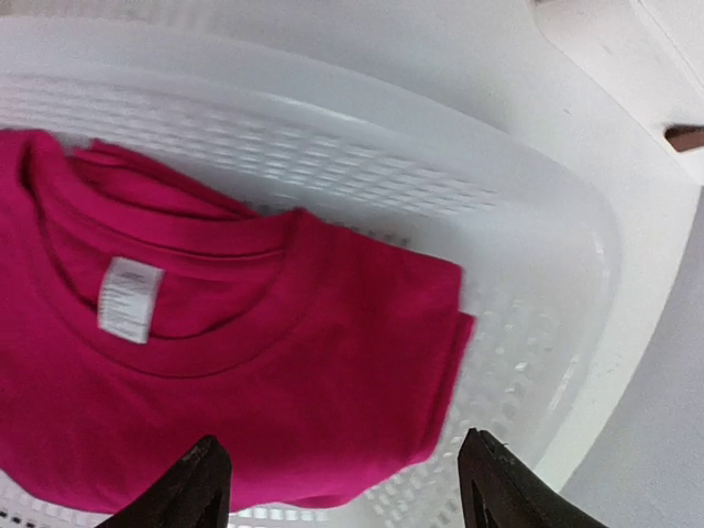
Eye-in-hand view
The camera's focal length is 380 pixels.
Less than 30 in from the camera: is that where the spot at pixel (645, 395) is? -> yes
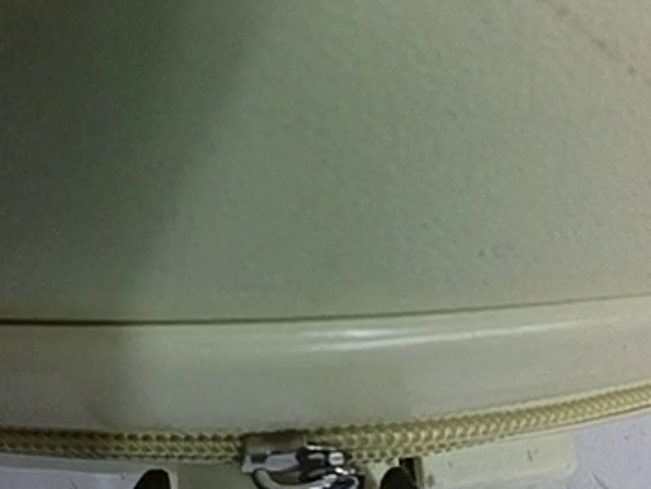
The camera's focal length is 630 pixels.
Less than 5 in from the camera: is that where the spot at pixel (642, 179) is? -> yes
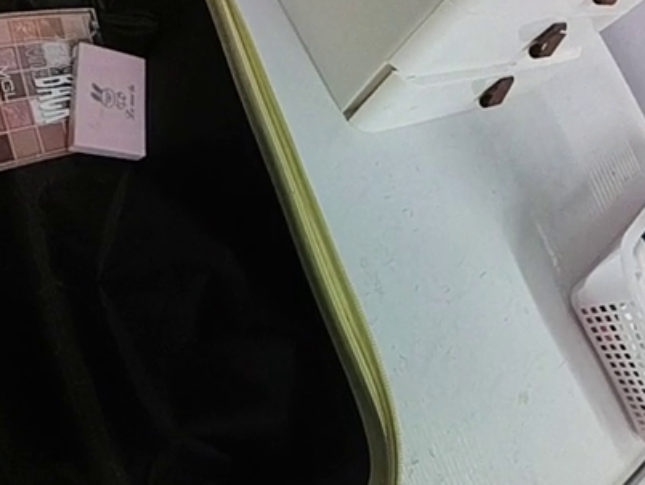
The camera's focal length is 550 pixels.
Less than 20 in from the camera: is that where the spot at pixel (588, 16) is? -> yes
